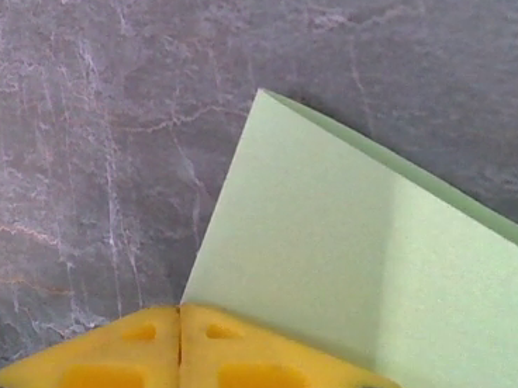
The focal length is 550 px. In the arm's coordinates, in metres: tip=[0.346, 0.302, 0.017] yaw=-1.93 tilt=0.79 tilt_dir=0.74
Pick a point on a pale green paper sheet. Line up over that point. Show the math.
Pale green paper sheet: at (337, 246)
Spot straight below the gripper: (191, 327)
Error right in the image ≈ 0.027 m
Error up in the image ≈ 0.022 m
Image right, in the arm's axes = (cos(yaw), sin(yaw)) = (cos(-1.93), sin(-1.93)) = (-0.352, -0.936)
Image up, in the arm's axes = (-sin(yaw), cos(yaw)) = (0.936, -0.352)
Move = error right × image right + error up × image up = 0.027 × (-0.352, -0.936) + 0.022 × (0.936, -0.352) = (0.011, -0.033) m
Target = tip + move = (0.346, 0.302) + (0.011, -0.033) = (0.357, 0.269) m
Distance to move = √(0.011² + (-0.033)²) = 0.035 m
Lined up to begin with (within 0.02 m)? 0.035 ≥ 0.02, so no
